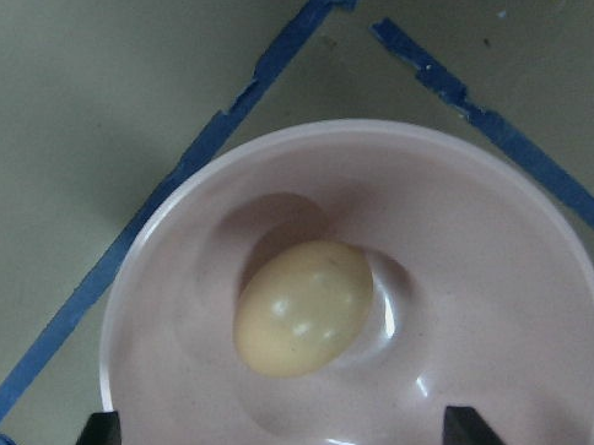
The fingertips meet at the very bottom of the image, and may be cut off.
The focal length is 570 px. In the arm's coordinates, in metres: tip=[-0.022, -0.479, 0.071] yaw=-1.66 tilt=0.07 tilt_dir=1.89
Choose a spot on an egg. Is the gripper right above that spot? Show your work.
Egg: pixel (302, 309)
Where the gripper would land: (277, 374)
Offset right in the image ≈ 0.009 m
Offset up in the image ≈ 0.025 m
Image right, in the arm's axes = (cos(yaw), sin(yaw)) = (cos(-1.66), sin(-1.66)) = (-0.089, -0.996)
Image up, in the arm's axes = (-sin(yaw), cos(yaw)) = (0.996, -0.089)
Move = offset right × image right + offset up × image up = 0.009 × (-0.089, -0.996) + 0.025 × (0.996, -0.089) = (0.024, -0.011) m
New position = tip + move = (-0.022, -0.479) + (0.024, -0.011) = (0.002, -0.490) m
Distance to move = √(0.024² + (-0.011)²) = 0.026 m
Lined up (within 0.02 m)? 0.026 ≥ 0.02, so no
